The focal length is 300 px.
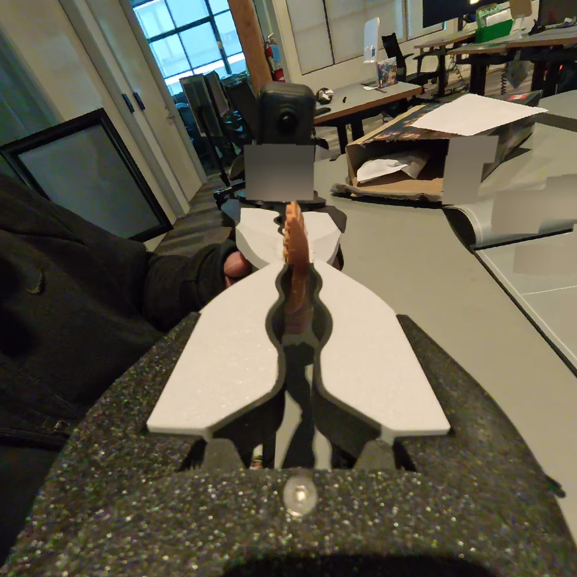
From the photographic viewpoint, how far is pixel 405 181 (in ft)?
1.913

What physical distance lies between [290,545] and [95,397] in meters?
0.267

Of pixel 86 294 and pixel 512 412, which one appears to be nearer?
pixel 512 412

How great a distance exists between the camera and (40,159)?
72.3cm

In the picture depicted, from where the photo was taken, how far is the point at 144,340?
31.8 cm

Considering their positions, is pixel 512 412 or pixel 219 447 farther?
pixel 512 412

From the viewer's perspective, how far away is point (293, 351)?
325 mm

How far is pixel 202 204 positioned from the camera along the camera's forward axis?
3.602 metres

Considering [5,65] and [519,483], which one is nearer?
[519,483]

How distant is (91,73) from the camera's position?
2585 mm

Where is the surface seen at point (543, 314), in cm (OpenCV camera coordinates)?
(23.1, 2.4, 26.5)

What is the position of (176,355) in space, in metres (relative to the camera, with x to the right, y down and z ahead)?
(-0.029, 0.018, 0.081)

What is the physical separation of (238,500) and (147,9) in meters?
7.186

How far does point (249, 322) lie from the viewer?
0.091 meters

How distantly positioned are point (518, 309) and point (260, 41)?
3069 millimetres

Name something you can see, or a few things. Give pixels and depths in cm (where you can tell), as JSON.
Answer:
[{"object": "torn box", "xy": [407, 159], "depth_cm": 57.5}, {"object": "open booklet", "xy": [563, 296]}]

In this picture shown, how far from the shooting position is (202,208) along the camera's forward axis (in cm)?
346.7

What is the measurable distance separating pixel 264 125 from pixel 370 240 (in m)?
0.270
